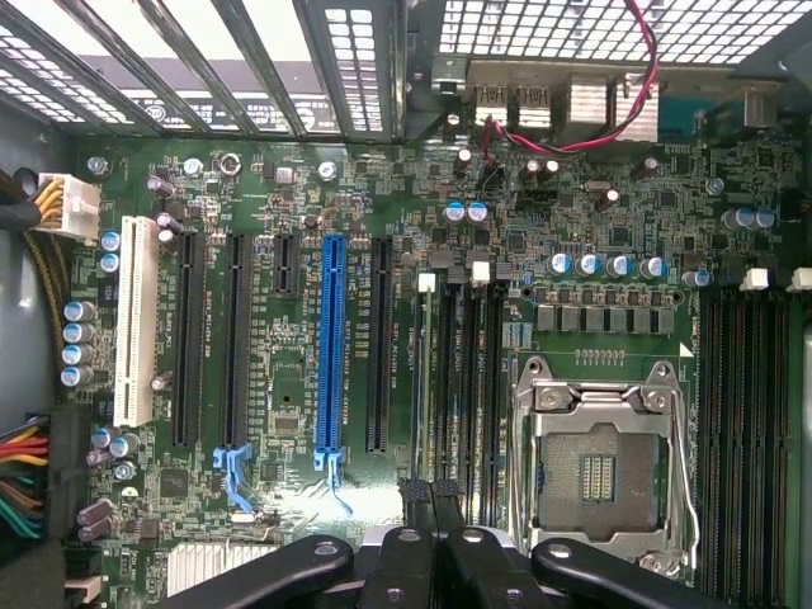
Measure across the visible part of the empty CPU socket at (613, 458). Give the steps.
True size: about 7.1 cm
Opposite edges: (515, 455), (677, 461)
Apparent size = sqrt((677 - 515)^2 + (461 - 455)^2) = 162 px
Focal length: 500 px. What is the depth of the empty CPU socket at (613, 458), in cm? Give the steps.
Distance = focal length * true size / apparent size = 500 * 7.1 / 162 = 21.9 cm
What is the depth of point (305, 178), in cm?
21.8
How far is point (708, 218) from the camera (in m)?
0.219
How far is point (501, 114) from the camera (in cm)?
20.4
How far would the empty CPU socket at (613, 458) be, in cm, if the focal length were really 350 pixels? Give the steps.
Distance = focal length * true size / apparent size = 350 * 7.1 / 162 = 15.3 cm
